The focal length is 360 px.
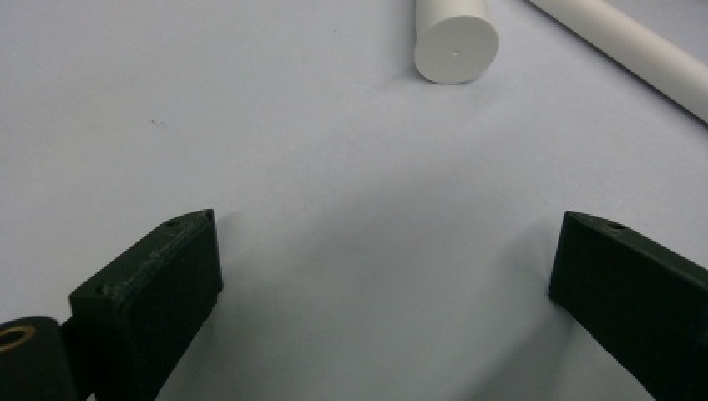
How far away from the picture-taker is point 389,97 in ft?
0.416

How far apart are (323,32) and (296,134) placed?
50mm

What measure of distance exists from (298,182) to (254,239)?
22 mm

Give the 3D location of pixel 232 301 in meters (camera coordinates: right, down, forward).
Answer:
(-0.032, 0.027, 0.096)

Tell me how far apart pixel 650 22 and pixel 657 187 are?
79 millimetres

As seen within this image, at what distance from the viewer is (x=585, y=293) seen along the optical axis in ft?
0.244

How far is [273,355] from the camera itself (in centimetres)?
9.0

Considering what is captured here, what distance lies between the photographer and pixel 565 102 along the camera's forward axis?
125mm

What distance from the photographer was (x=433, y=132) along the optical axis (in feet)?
0.393

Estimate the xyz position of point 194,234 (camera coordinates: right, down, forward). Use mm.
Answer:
(-33, 7, 75)

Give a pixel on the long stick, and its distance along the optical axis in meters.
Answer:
(622, 54), 0.127 meters

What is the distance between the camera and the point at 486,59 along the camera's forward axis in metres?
0.119

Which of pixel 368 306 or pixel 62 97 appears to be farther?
pixel 62 97

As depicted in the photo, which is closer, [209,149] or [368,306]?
[368,306]

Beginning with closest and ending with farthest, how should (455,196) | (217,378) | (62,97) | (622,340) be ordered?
(622,340)
(217,378)
(455,196)
(62,97)

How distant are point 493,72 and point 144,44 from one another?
0.135 meters

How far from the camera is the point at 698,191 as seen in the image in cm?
10.8

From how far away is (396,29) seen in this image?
0.143m
